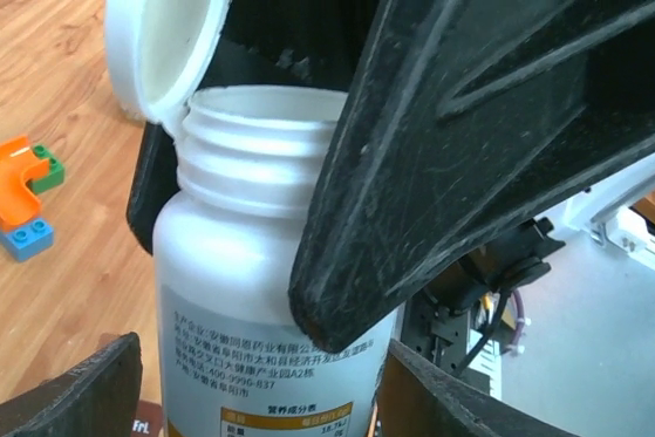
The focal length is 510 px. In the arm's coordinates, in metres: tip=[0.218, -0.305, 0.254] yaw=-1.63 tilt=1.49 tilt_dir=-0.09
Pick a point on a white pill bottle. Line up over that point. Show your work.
White pill bottle: pixel (268, 398)
Spot straight below the gripper: (257, 345)
Error right in the picture ≈ -0.014 m, after correcting for the viewing angle (in raw pixels, the point is right of the landing spot)
Error up in the picture ≈ -0.036 m
Picture right, in the arm's axes = (cos(yaw), sin(yaw)) = (cos(-1.63), sin(-1.63)) = (-0.059, -0.998)
Picture up, in the arm's axes = (-sin(yaw), cos(yaw)) = (0.998, -0.059)
Move = error right × picture right + error up × picture up = -0.014 × (-0.059, -0.998) + (-0.036) × (0.998, -0.059) = (-0.035, 0.016) m
Goal = tip + move = (0.218, -0.305) + (-0.035, 0.016) = (0.183, -0.289) m
Length of the move = √((-0.035)² + 0.016²) = 0.038 m
Lined up before the move (within 0.02 m)? 0.038 ≥ 0.02, so no
